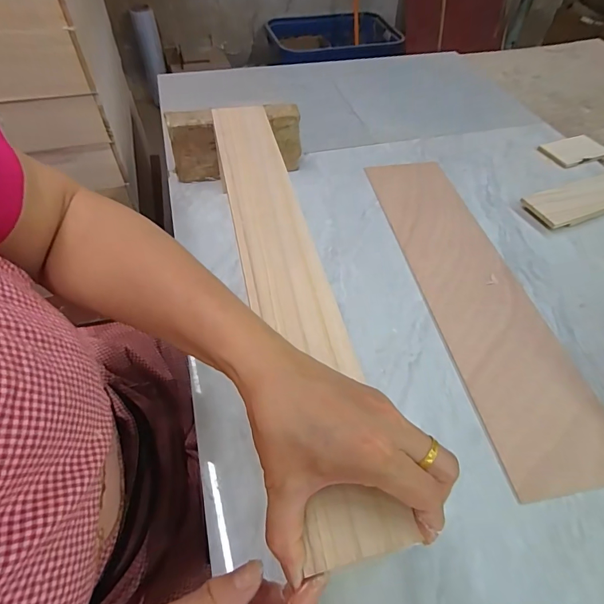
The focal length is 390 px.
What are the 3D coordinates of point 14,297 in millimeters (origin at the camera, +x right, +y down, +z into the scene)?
(-159, -3, 223)

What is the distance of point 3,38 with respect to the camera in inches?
19.05

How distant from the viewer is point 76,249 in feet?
0.913

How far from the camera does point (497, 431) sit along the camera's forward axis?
1.324ft

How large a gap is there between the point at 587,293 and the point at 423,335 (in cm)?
25.1

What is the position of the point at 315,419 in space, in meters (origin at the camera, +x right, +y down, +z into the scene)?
(0.008, 0.065, 0.219)

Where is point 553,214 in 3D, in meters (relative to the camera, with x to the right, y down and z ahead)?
(0.403, -0.141, 0.605)

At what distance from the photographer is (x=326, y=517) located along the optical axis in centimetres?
24.1

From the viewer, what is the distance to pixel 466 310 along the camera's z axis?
1.635 ft

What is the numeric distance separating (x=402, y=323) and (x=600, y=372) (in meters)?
0.239

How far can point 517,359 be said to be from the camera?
1.490 feet

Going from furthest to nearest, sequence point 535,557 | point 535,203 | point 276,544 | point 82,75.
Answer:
point 535,203 > point 82,75 > point 535,557 > point 276,544

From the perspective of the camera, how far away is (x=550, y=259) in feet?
1.849

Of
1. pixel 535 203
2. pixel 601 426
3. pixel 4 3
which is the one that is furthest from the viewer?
pixel 535 203

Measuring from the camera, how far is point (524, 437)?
399 mm

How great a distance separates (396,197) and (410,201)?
0.079 feet

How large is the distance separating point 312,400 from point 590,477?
335 mm

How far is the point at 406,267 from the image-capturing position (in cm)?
54.9

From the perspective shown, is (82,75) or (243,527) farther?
(82,75)

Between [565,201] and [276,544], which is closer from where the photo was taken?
[276,544]

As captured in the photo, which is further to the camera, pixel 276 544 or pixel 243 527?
pixel 243 527

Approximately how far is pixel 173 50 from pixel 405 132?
72.66 inches

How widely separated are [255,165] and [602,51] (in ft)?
4.003
